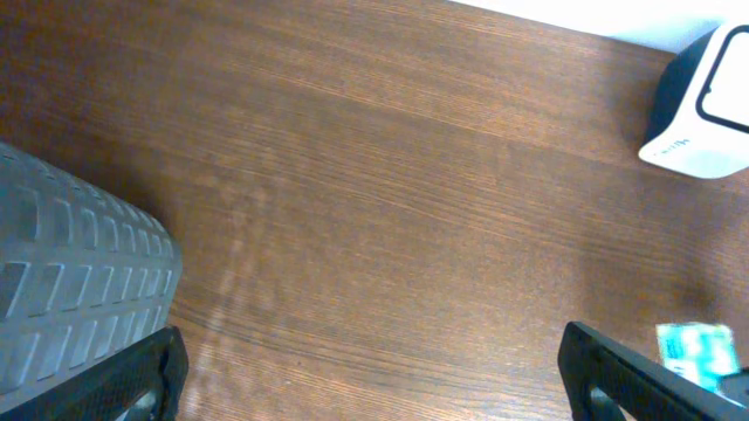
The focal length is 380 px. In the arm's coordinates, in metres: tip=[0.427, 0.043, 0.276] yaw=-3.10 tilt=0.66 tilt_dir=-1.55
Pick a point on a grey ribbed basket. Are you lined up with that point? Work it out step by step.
Grey ribbed basket: pixel (91, 257)
Where the gripper would land, going straight down: (371, 303)
Offset right in the image ≈ -0.167 m
Offset up in the image ≈ 0.031 m
Image right, in the arm's axes = (cos(yaw), sin(yaw)) = (cos(-3.10), sin(-3.10)) = (-0.999, -0.042)
Image up, in the arm's axes = (-sin(yaw), cos(yaw)) = (0.042, -0.999)
Move = offset right · image right + offset up · image up = -0.167 · (-0.999, -0.042) + 0.031 · (0.042, -0.999) = (0.168, -0.024) m
Goal = tip + move = (0.427, 0.043) + (0.168, -0.024) = (0.595, 0.019) m
Length of the move = √(0.168² + (-0.024)²) = 0.170 m
Lined up (within 0.02 m)? 0.170 ≥ 0.02, so no
